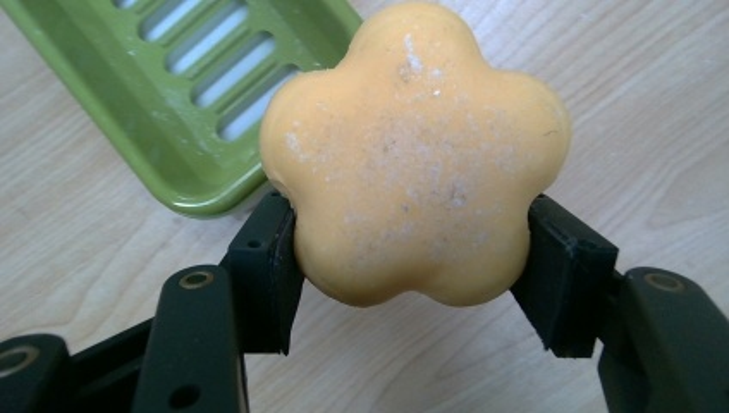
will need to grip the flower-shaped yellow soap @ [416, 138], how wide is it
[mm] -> 64 mm
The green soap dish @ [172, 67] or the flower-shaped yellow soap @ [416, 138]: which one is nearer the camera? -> The flower-shaped yellow soap
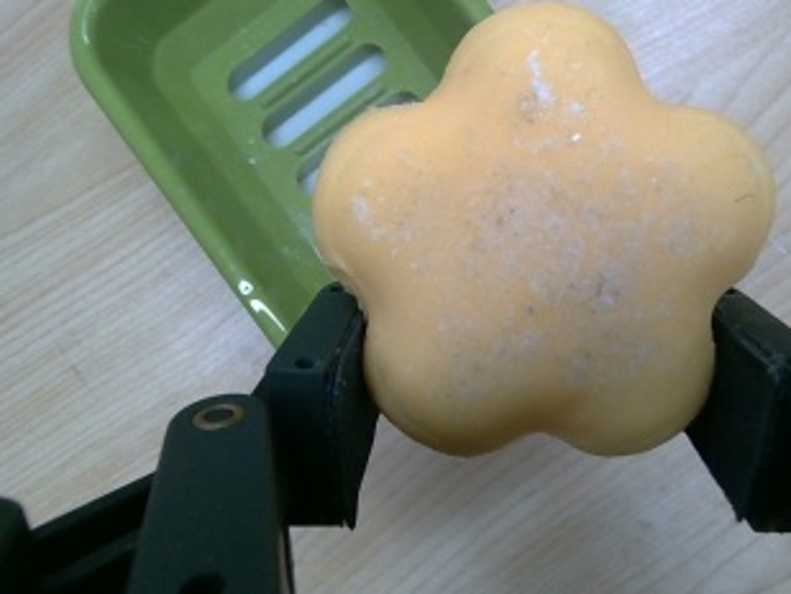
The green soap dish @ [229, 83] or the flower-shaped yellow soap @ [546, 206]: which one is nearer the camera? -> The flower-shaped yellow soap
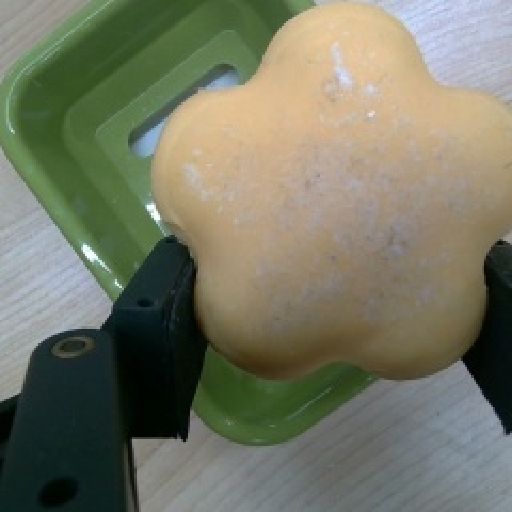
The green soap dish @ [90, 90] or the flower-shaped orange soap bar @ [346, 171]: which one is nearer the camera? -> The flower-shaped orange soap bar
